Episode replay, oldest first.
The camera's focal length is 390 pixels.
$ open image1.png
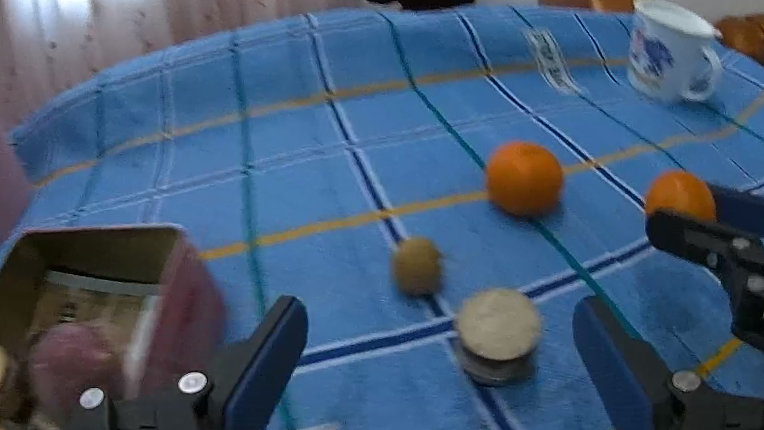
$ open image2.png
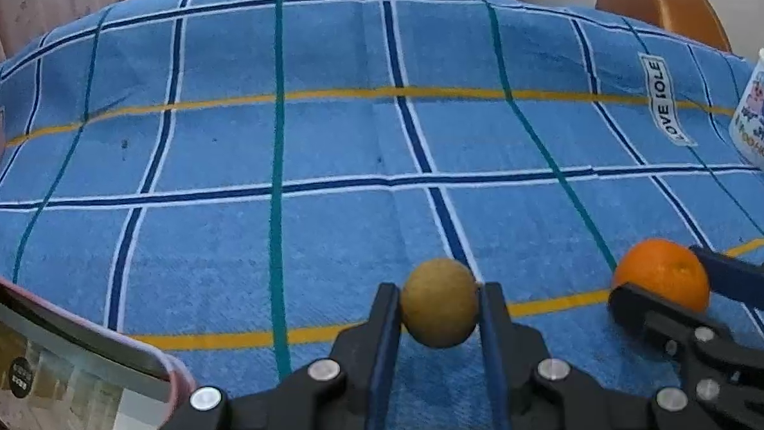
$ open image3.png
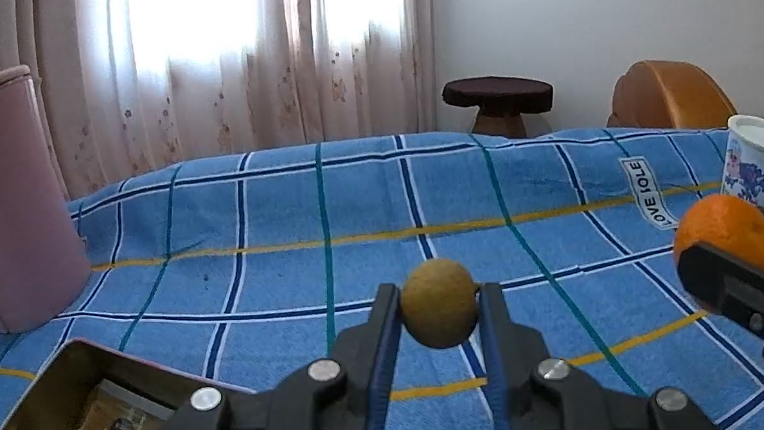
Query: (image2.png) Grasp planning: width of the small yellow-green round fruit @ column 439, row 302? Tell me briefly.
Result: About 2.3 centimetres.
